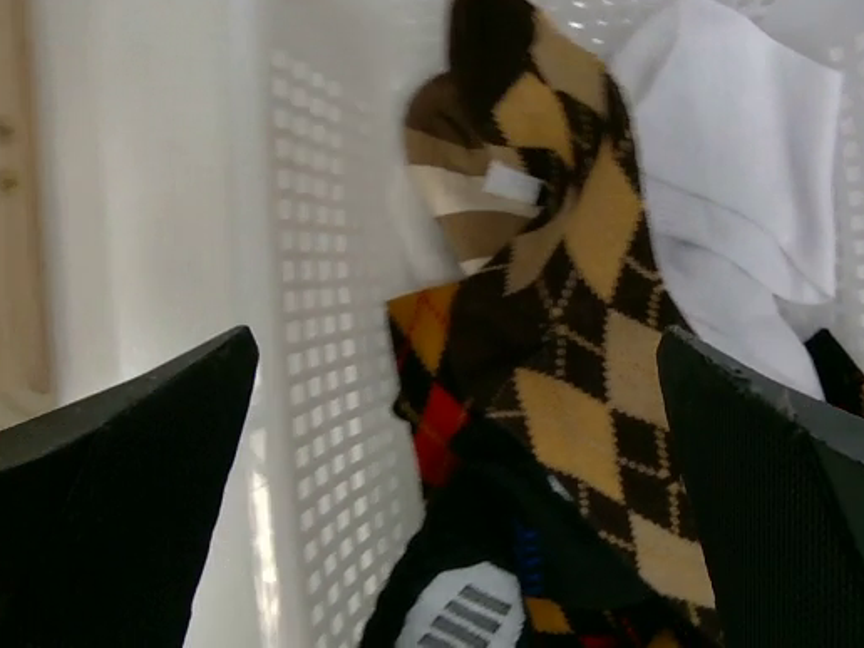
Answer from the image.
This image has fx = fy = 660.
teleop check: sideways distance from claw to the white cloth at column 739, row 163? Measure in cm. 12.5cm to the right
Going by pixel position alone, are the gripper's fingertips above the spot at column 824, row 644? yes
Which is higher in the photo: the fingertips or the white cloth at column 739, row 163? the white cloth at column 739, row 163
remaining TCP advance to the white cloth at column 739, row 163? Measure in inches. approx. 5.4in
